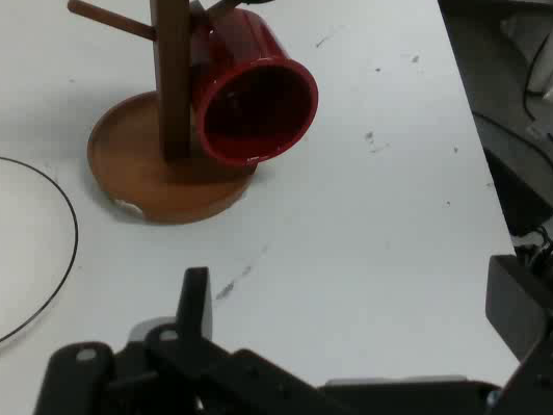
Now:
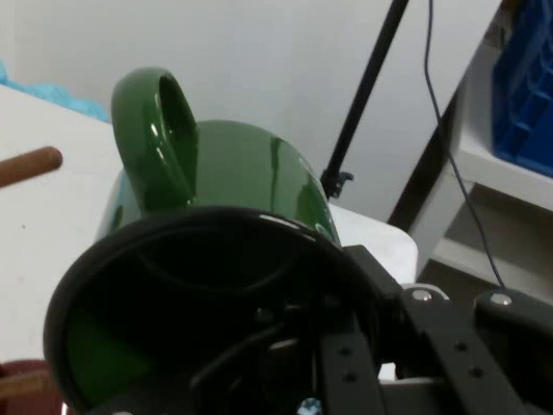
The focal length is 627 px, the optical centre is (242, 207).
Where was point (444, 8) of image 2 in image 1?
out of view
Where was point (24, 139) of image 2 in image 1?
out of view
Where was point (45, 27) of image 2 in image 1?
out of view
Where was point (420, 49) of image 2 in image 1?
out of view
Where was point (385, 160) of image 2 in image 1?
out of view
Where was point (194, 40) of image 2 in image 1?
out of view
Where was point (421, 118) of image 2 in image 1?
out of view
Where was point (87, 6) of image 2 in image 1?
out of view
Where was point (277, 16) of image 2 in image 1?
out of view
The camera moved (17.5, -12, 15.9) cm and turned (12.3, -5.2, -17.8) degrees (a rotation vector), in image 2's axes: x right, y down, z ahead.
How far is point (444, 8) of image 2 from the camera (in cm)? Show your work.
In image 1: out of view, so can't triangulate
Depth by eye ≈ 92.8 cm
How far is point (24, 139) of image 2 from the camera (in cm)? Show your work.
In image 1: out of view, so can't triangulate
Depth by eye ≈ 66.9 cm
